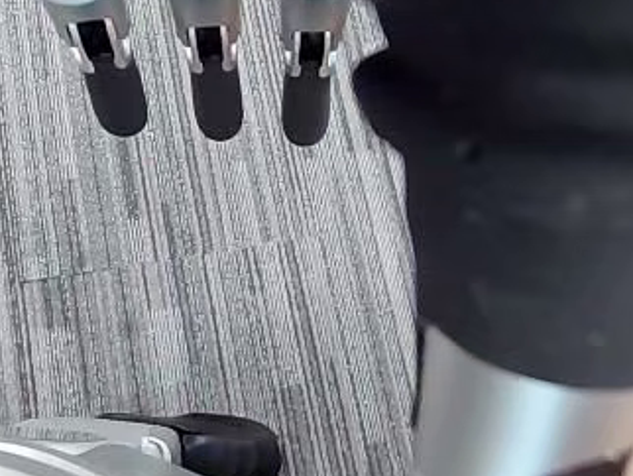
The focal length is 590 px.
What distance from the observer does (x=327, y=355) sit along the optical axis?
2.001 feet

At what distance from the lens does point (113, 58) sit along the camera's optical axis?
0.16 meters

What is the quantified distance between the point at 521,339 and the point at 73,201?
579mm

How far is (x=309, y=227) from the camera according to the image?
63.2 centimetres

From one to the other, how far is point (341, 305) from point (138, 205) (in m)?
0.23

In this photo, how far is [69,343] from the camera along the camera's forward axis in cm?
55.2

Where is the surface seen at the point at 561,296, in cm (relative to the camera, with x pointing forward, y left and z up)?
(5.9, -2.4, -0.6)

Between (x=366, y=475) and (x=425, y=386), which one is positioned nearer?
(x=425, y=386)

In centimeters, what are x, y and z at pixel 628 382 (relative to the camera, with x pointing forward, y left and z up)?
(6.4, -3.2, -1.5)

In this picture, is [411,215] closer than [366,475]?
Yes

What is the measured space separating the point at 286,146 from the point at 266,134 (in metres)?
0.03

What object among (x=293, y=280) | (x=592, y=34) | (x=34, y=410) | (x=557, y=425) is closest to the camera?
(x=592, y=34)

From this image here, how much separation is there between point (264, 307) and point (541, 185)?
560 mm

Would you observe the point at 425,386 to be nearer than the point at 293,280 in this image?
Yes

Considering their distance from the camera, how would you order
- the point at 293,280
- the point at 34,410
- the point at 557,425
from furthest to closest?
the point at 293,280 → the point at 34,410 → the point at 557,425

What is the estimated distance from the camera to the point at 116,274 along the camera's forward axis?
1.884 ft

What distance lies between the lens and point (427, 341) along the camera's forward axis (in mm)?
71

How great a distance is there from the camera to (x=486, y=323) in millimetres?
64

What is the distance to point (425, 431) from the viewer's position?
0.266 feet

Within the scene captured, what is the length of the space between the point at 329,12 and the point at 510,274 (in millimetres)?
106

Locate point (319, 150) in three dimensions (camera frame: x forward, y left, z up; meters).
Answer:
(0.653, -0.003, 0.096)

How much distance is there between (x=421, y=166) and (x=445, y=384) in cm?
2.8

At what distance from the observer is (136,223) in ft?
1.93
